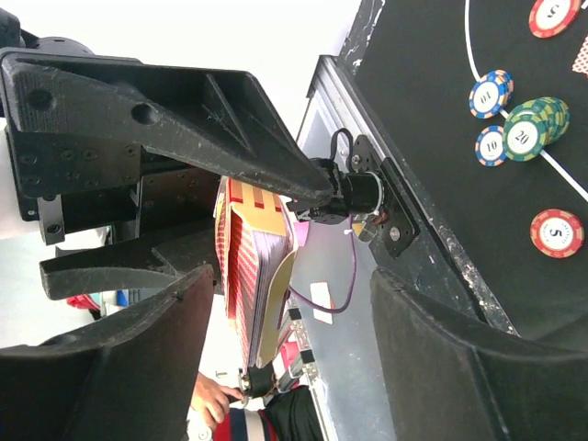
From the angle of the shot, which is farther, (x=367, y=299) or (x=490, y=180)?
(x=367, y=299)

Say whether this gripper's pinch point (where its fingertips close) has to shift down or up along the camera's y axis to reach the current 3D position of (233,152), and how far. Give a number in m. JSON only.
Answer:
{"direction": "up", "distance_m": 0.048}

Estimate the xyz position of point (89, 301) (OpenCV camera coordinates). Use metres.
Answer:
(-1.347, 0.510, 2.348)

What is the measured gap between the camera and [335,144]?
1.772ft

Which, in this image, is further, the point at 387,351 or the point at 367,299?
the point at 367,299

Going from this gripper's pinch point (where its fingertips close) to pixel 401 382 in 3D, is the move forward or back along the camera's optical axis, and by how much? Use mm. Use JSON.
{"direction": "back", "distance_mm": 45}

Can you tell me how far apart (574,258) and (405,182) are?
0.230 m

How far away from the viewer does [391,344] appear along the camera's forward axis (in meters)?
0.113

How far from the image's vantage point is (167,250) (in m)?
0.194

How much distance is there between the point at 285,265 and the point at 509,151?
0.287 meters

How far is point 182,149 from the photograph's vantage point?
14.2 centimetres

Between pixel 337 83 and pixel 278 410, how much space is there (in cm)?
91.2

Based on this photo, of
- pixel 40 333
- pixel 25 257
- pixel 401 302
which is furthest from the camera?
pixel 25 257

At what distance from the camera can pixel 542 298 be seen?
0.323 meters

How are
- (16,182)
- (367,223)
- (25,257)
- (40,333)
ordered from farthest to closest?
(25,257) → (40,333) → (367,223) → (16,182)

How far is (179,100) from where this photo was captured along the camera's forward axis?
0.536ft

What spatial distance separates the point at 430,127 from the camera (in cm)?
44.0

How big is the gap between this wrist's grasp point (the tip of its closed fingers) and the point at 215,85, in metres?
0.090

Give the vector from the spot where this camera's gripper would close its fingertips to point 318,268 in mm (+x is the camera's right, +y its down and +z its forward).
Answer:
(53, 77, 632)

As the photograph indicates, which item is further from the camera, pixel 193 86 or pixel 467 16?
pixel 467 16

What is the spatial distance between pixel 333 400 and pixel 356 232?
0.381 meters

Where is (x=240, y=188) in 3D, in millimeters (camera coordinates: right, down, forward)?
(-21, -14, 142)

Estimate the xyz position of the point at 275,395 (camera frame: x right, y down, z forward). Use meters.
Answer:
(-0.058, 0.518, 1.085)

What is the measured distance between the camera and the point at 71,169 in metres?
0.155

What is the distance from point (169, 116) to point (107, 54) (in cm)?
56.1

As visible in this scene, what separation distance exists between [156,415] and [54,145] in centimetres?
11.6

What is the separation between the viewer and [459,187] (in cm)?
40.4
